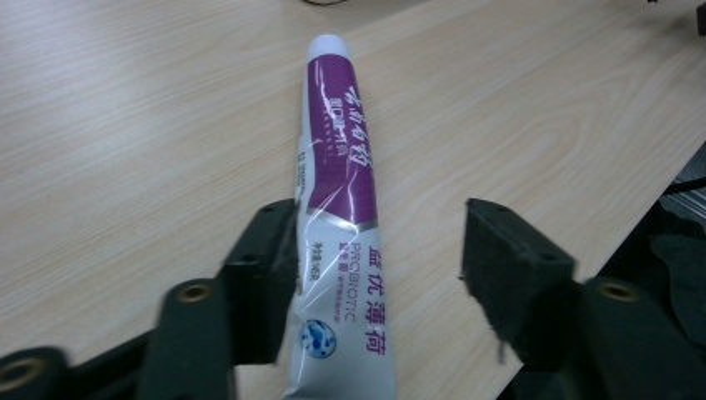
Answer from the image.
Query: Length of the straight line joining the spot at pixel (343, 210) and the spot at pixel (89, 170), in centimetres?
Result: ~13.1 centimeters.
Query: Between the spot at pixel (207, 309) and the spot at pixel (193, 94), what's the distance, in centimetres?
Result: ~18.6 centimeters.
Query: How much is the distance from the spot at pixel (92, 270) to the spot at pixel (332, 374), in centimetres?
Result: ~10.8 centimeters.
